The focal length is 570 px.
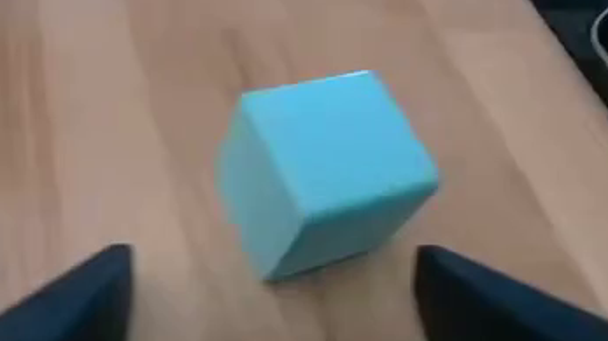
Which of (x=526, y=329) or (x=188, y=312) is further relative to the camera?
(x=188, y=312)

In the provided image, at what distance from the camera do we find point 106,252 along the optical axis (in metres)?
0.097

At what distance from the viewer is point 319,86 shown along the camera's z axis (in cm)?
11.2

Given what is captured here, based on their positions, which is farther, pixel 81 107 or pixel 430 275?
pixel 81 107

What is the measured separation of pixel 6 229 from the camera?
107 mm

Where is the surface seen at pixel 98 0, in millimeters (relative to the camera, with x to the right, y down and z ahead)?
(-56, -47, 150)

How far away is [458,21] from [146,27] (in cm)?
10.1

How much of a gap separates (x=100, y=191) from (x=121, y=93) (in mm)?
29

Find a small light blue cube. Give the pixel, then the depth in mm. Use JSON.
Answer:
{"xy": [328, 172], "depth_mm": 101}

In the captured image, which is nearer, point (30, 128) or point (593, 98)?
point (30, 128)

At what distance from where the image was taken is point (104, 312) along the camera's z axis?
0.084 m

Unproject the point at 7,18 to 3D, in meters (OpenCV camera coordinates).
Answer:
(-0.076, -0.039, 0.137)

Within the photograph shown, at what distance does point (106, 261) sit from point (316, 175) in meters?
0.039

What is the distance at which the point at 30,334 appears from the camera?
0.065 meters

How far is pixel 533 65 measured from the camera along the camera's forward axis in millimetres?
190

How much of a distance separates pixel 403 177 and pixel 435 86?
0.239 ft

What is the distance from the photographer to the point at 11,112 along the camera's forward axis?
122mm

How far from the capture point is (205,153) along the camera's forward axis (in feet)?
0.436
